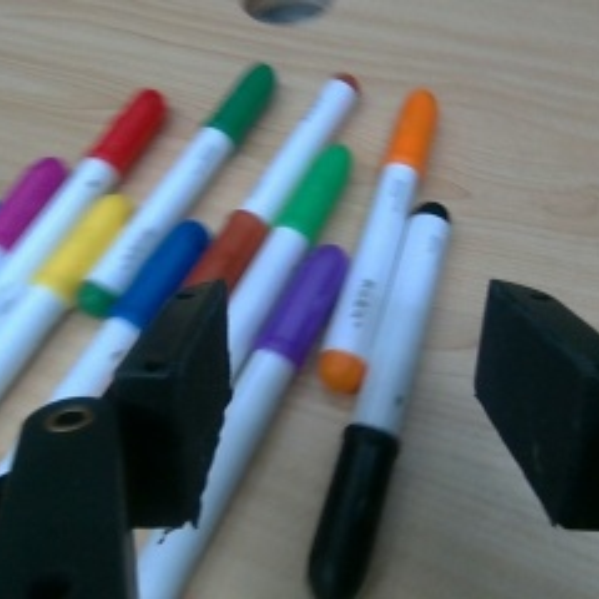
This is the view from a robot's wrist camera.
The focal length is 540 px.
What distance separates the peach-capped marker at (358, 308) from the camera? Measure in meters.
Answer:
0.175
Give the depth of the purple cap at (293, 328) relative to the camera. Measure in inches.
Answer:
6.8
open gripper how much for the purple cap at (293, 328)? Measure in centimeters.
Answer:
1.6
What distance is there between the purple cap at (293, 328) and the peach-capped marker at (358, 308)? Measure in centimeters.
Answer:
2.2
